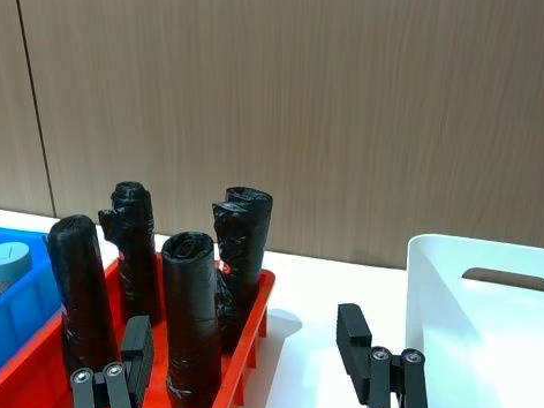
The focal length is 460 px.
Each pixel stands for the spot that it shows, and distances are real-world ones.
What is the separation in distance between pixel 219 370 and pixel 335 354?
0.470 ft

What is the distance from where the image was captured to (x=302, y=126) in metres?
0.58

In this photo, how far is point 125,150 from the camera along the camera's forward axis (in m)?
0.65

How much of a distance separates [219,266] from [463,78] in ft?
1.11

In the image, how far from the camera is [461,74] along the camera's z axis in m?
0.51

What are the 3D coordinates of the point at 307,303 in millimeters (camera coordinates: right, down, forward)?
(41, 119, 556)

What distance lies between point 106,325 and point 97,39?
0.40m

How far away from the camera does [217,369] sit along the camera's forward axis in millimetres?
386

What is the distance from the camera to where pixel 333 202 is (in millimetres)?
614

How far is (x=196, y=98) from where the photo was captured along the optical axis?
0.60 metres

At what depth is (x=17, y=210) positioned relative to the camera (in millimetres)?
746

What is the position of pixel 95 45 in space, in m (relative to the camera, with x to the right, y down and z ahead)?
(-0.245, -0.219, 0.599)

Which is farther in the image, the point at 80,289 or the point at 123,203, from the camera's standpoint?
the point at 123,203

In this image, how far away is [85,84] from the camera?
62.6 centimetres

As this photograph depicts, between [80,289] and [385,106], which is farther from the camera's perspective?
[385,106]

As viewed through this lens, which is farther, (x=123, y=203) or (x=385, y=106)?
(x=385, y=106)

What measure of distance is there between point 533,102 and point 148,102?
46.8cm

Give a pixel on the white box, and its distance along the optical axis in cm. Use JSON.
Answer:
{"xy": [490, 365], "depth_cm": 46.6}
